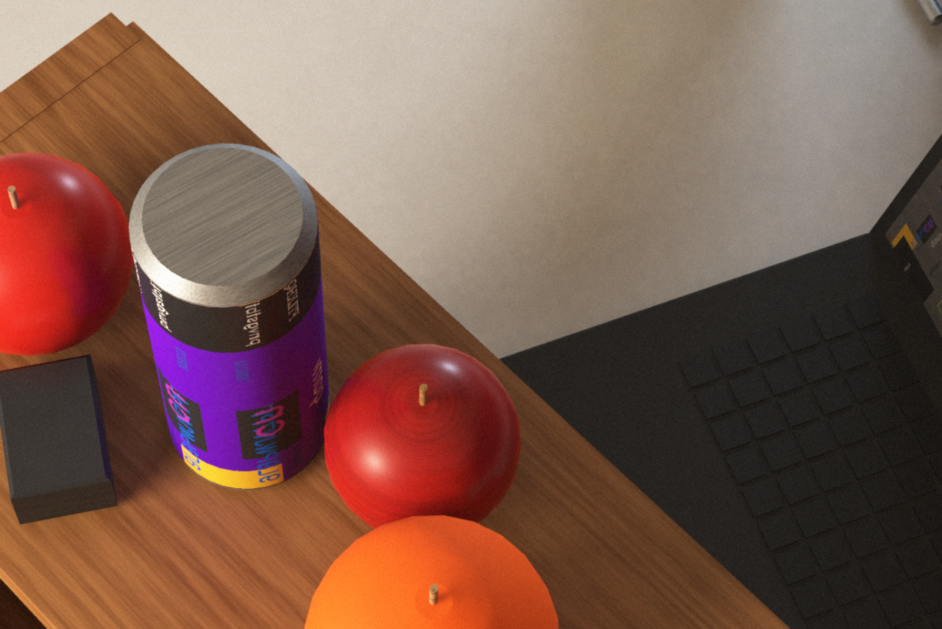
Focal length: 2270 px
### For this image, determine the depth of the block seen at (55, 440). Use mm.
724 mm

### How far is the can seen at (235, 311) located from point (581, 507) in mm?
164 mm

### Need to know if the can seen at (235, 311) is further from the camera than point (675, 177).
no

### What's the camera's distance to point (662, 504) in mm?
1121 mm

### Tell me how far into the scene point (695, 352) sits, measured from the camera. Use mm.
1161 mm

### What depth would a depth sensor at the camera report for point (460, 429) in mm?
693 mm

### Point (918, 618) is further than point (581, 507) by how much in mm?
354 mm

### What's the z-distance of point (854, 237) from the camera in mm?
1199 mm

